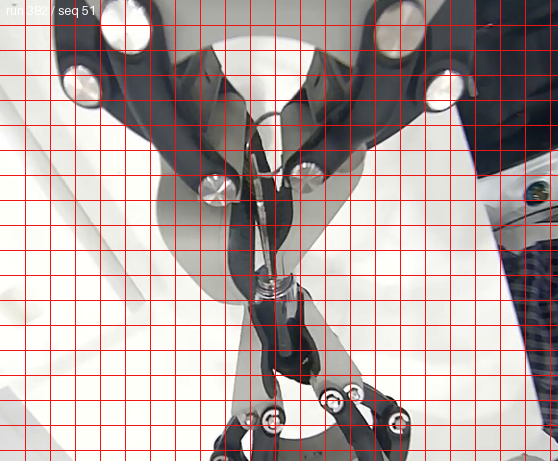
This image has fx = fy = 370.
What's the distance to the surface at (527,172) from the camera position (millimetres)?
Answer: around 679 mm
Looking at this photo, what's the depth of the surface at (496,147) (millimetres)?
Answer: around 744 mm
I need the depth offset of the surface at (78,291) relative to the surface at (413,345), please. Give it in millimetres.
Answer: around -93 mm
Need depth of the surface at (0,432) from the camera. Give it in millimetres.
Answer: around 1073 mm
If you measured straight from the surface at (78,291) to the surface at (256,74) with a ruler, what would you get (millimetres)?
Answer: around 283 mm
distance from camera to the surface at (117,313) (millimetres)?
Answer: around 360 mm
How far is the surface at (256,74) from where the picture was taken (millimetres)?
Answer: around 370 mm
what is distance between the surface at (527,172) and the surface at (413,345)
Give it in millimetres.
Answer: around 434 mm
